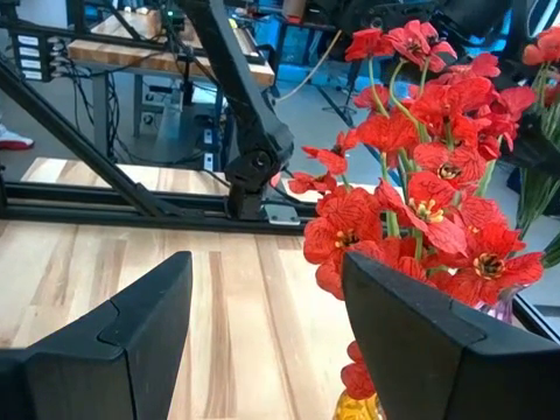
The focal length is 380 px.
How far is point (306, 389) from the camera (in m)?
0.379
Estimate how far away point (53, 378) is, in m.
0.039
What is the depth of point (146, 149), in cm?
221.5
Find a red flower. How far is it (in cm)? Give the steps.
Position in the image: (371, 46)
Opposite edges: (351, 46), (389, 40)
Size in pixels = sqrt((389 - 351)^2 + (46 - 40)^2) = 38 px
True size ≈ 2.3 cm
Distance from the camera = focal length * true size / size in pixels = 380 * 2.3 / 38 = 23.0 cm
